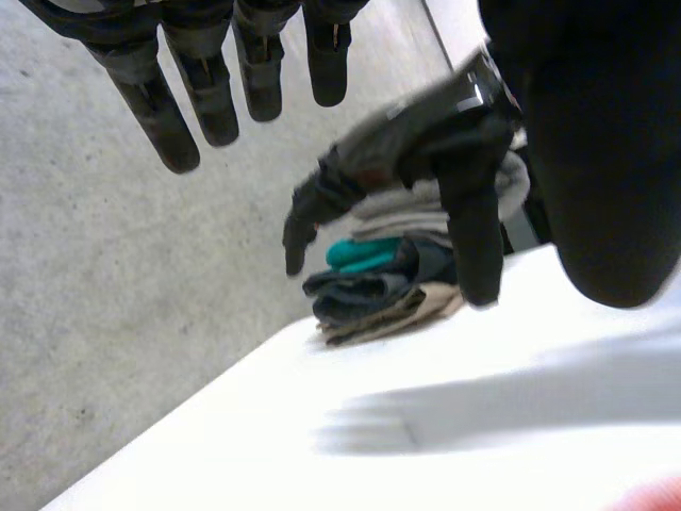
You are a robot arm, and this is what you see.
Input: From where this photo was taken, how far away is the point at (145, 358)? In cm, please. Reply in plain English.
Output: Maybe 68.4 centimetres.
Input: From where this photo was taken, how far away is the point at (483, 362)? In cm, please. Reply in plain English.
Output: Maybe 36.8 centimetres.
Input: From where this photo was taken, how far away is the point at (54, 307)? In cm, please. Reply in plain English.
Output: Maybe 60.5 centimetres.
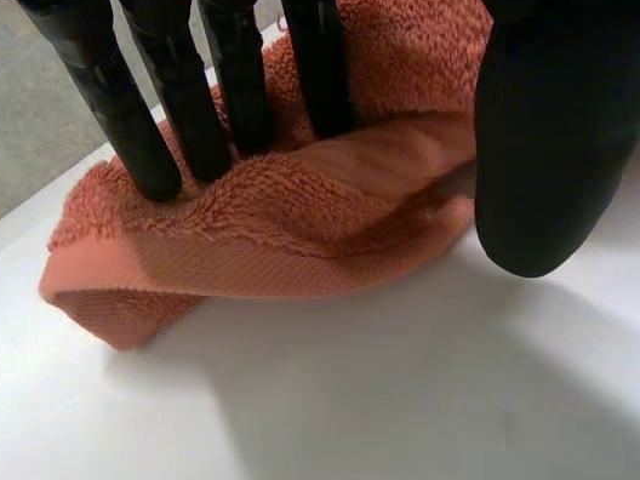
Input: From where this photo was taken, how far away is the point at (50, 361)? In cm, please. Reply in plain English.
Output: Maybe 21.5 centimetres.
Input: From where this photo was taken, how far away is the point at (73, 359)? In cm, please. Reply in plain English.
Output: Maybe 20.7 centimetres.
Input: From where this photo was taken, how far away is the point at (393, 415)? In cm, please. Reply in plain English.
Output: Maybe 11.3 centimetres.
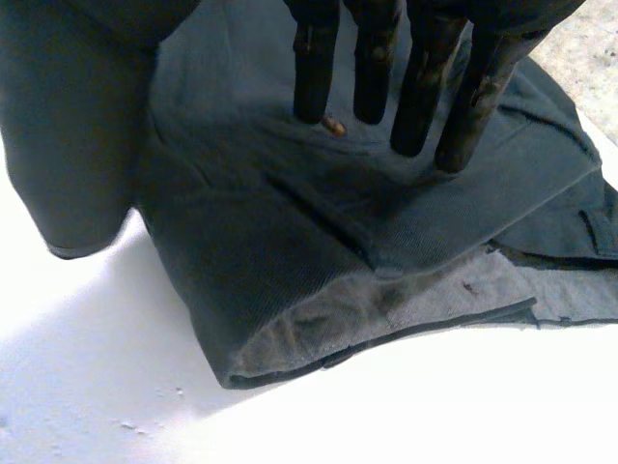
Input: From where this photo was taken, how far away is the point at (91, 286)? In cm, please. Reply in plain English.
Output: Maybe 12.4 centimetres.
Input: From where this photo was taken, how far away is the point at (429, 404)? In cm, please. Reply in plain English.
Output: Maybe 16.1 centimetres.
Input: From where this photo was taken, how far away is the point at (389, 369)? In cm, please. Reply in plain English.
Output: Maybe 16.1 centimetres.
